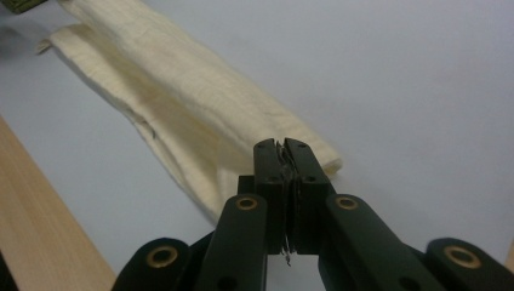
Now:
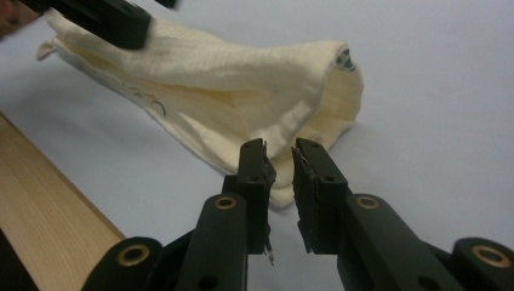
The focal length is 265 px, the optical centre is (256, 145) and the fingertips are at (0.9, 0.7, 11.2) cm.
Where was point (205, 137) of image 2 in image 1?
[187, 173]
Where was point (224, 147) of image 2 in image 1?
[203, 186]
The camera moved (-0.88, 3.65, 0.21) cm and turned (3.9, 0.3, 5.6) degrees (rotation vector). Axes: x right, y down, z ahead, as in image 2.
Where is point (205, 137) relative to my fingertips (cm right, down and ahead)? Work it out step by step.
Match in image 1: (187, 173)
Lens distortion: small
Corrected for the turn = (187, 173) rotated by (-3.9, -0.3, -5.6) degrees = (189, 198)
Shift in y = 198 - 137 = 61 px
Pixels from centre = 198 - 145 = 53 px
Depth = (focal length * move down - pixels from centre * move ahead) / shift = (265 * 3.65 - 53 * 0.21) / 61 = (967.25 - 11.13) / 61 = 956.12 / 61 = 15.7 cm
Right of the camera = (x - centre x) * depth / focal length = (205 - 256) * 15.7 / 265 = -3.0 cm
Down from the camera = (y - centre y) * depth / focal length = (137 - 145) * 15.7 / 265 = -0.5 cm
From the fingertips = (right, down, depth) - fingertips = (-3.0, -0.5, 15.7) - (0.9, 0.7, 11.2) = (-3.9, -1.2, 4.5) cm
Between the fingers? no
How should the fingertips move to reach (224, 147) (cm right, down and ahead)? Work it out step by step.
Match in image 1: (203, 186)
Lens distortion: small
Corrected for the turn = (203, 186) rotated by (-3.9, -0.3, -5.6) degrees = (206, 210)
Shift in y = 210 - 147 = 63 px
Pixels from centre = 210 - 145 = 65 px
Depth = (focal length * move down - pixels from centre * move ahead) / shift = (265 * 3.65 - 65 * 0.21) / 63 = (967.25 - 13.65) / 63 = 953.6 / 63 = 15.1 cm
Right of the camera = (x - centre x) * depth / focal length = (224 - 256) * 15.1 / 265 = -1.8 cm
Down from the camera = (y - centre y) * depth / focal length = (147 - 145) * 15.1 / 265 = 0.1 cm
From the fingertips = (right, down, depth) - fingertips = (-1.8, 0.1, 15.1) - (0.9, 0.7, 11.2) = (-2.7, -0.6, 3.9) cm
Between the fingers? no
